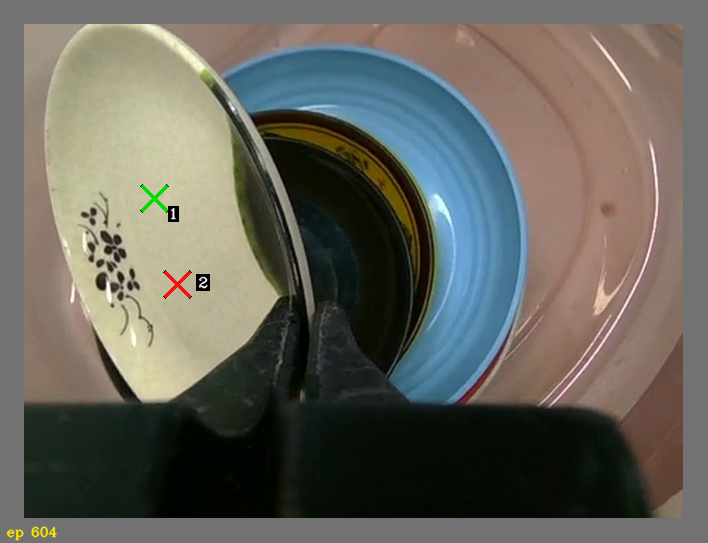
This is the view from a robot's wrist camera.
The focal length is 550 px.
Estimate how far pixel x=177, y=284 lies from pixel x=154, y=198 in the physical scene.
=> 0.030 metres.
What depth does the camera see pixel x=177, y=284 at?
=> 0.186 metres.
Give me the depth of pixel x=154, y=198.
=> 0.180 metres.
